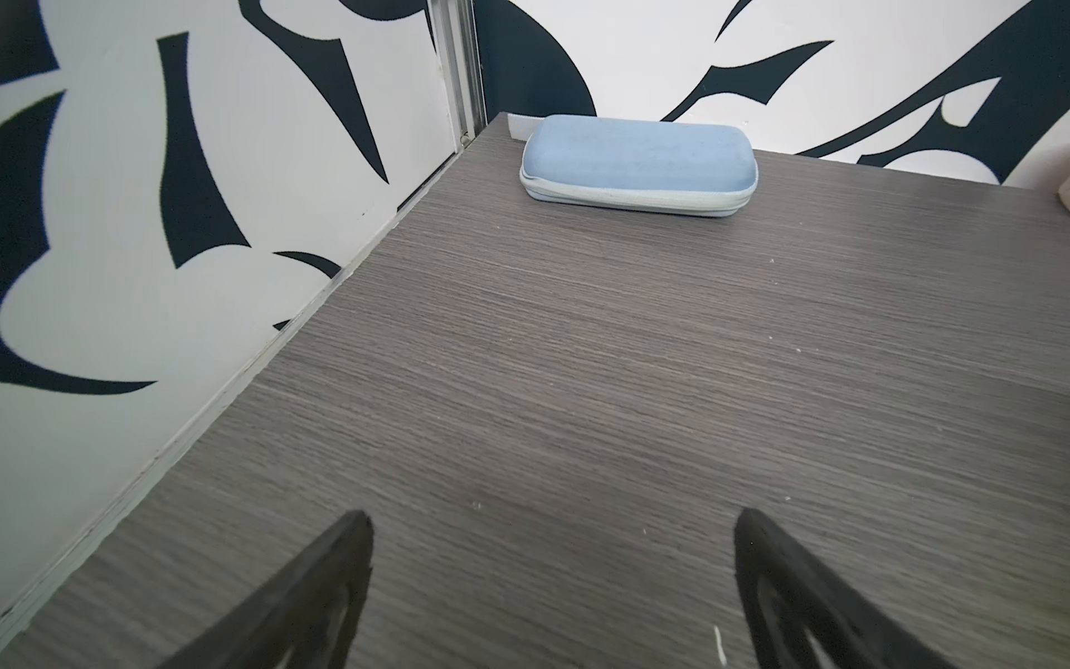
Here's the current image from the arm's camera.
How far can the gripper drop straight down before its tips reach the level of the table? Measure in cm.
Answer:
Approximately 6.5 cm.
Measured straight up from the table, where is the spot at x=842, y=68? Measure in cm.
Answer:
Approximately 6.6 cm.
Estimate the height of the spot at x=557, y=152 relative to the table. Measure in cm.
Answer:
Approximately 4.2 cm.
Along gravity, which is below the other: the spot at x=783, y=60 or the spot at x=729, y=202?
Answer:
The spot at x=729, y=202.
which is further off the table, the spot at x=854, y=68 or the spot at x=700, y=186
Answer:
The spot at x=854, y=68.
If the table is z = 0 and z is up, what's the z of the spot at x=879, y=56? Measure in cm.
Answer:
Approximately 7.6 cm.
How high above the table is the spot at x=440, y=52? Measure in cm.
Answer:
Approximately 6.3 cm.
